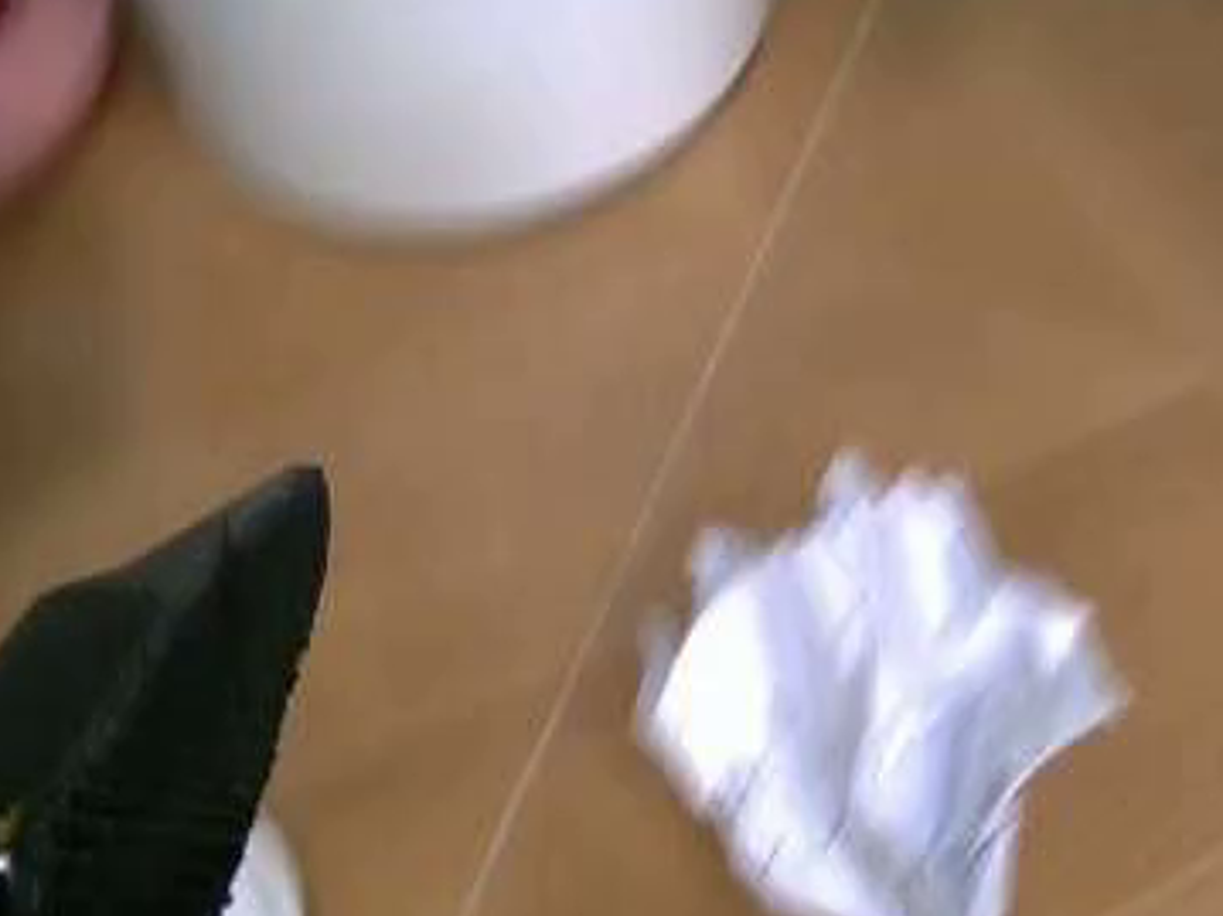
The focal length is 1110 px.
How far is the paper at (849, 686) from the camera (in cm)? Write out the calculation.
Real size ≈ 11.7 cm
Opposite edges: (690, 599), (1028, 784)
Size in pixels = √((1028 − 690)² + (784 − 599)²) = 385 px
Depth = focal length × real size ÷ size in pixels = 1110 × 11.7 ÷ 385 = 33.7 cm
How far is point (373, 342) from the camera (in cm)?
51.8
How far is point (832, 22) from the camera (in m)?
0.628
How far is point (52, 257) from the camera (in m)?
0.562
